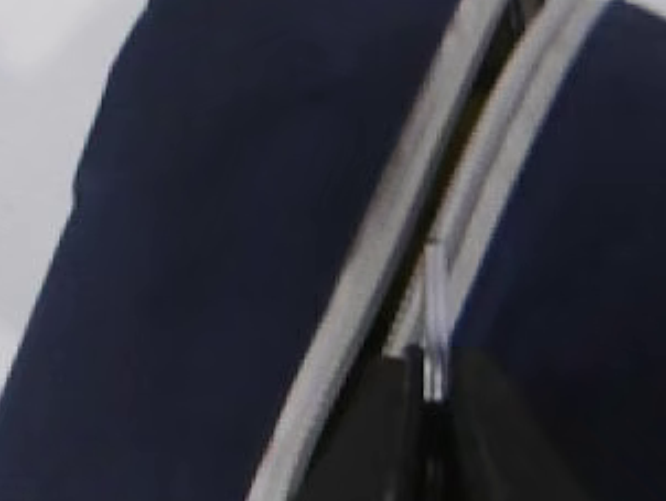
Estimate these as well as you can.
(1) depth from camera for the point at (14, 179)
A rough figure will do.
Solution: about 17 inches
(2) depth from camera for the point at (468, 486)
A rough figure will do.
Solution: about 4 inches
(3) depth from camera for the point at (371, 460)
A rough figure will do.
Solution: about 4 inches
